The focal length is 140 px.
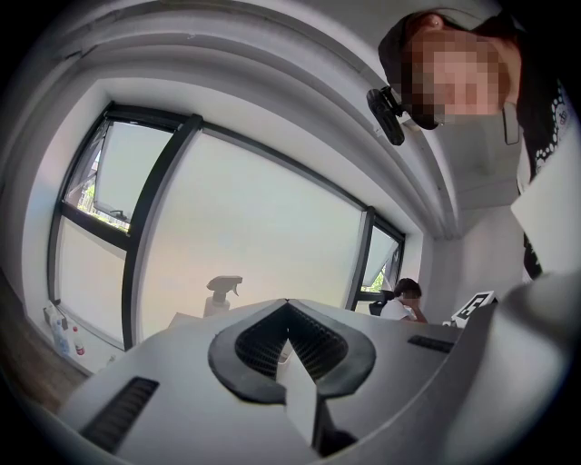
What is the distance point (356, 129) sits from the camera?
72.2 cm

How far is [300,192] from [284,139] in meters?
0.396

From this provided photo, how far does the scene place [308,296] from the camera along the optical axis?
1011 millimetres

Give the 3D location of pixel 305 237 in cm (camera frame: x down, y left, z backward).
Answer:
(3.4, -12.3, -101.0)

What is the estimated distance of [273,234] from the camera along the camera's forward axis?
91.5cm

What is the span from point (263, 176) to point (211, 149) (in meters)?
0.401

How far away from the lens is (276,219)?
925 millimetres

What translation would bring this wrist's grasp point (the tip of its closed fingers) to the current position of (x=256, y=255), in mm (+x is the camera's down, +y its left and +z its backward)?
(94, 218, -755)

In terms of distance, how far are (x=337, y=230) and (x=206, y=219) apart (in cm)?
99.0

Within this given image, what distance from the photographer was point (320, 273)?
1058mm

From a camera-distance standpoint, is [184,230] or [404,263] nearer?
[184,230]

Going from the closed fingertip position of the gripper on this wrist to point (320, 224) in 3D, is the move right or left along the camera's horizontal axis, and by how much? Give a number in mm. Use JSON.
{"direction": "right", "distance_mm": 246}

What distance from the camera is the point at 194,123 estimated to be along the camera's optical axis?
2.037ft

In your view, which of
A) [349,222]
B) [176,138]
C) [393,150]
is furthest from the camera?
[349,222]

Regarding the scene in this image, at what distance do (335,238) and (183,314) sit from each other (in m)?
1.110

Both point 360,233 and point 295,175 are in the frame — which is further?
point 360,233

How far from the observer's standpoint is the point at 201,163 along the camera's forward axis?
735 mm

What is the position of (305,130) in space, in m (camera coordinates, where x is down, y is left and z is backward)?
(-0.556, -0.090, -0.637)

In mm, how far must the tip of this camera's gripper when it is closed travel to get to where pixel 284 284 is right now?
886

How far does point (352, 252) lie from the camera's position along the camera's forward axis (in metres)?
1.209

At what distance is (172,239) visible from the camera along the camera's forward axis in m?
0.664

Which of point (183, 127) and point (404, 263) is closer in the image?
point (183, 127)

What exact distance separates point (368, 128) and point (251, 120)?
2.361 feet

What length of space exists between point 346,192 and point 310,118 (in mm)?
663

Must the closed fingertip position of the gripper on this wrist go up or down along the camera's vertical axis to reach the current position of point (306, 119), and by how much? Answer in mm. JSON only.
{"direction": "up", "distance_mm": 698}

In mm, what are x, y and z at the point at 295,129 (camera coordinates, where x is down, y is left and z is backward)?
(-570, -36, -647)

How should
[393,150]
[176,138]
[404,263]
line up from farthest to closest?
1. [404,263]
2. [393,150]
3. [176,138]
